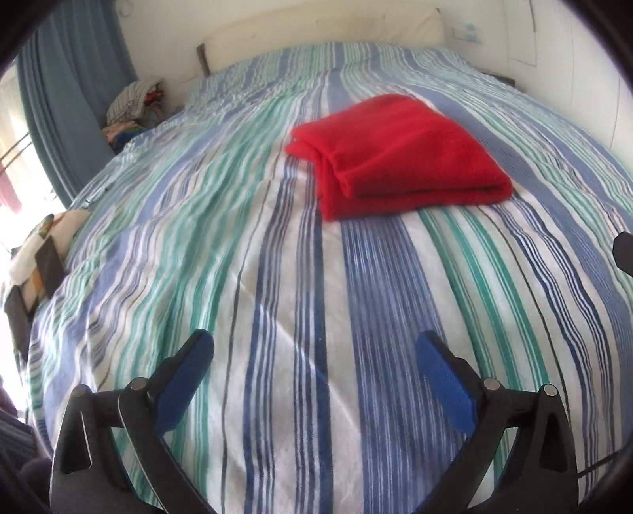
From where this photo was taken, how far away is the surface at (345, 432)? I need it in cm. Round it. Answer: 9 centimeters
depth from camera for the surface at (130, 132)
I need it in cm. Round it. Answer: 128 centimeters
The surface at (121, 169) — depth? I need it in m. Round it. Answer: 0.60 meters
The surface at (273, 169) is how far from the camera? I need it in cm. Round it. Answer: 27 centimeters
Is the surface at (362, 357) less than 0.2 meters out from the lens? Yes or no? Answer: yes
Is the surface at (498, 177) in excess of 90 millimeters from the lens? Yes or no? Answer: yes
